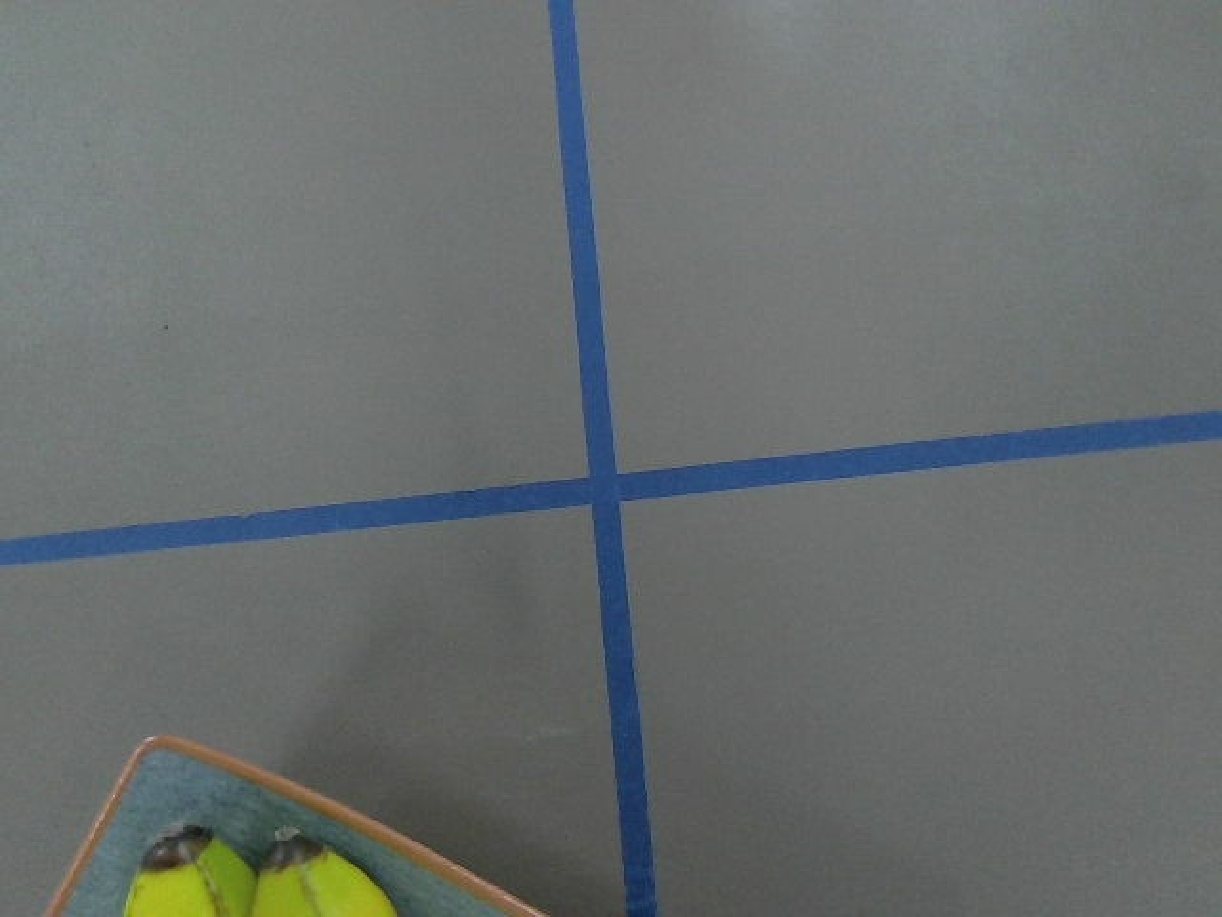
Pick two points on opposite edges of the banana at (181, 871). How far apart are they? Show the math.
Physical size ≈ 2.9 cm
Opposite edges: (138, 871), (252, 871)
Size in pixels = 252 − 138 = 114 px
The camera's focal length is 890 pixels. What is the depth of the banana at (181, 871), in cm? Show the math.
Depth = focal length × physical size / size in pixels = 890 × 2.9 / 114 = 22.6 cm
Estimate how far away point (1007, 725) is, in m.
0.292
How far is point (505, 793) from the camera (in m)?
0.302
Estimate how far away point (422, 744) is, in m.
0.307
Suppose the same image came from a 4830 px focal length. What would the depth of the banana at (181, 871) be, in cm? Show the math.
Depth = focal length × physical size / size in pixels = 4830 × 2.9 / 114 = 122.9 cm
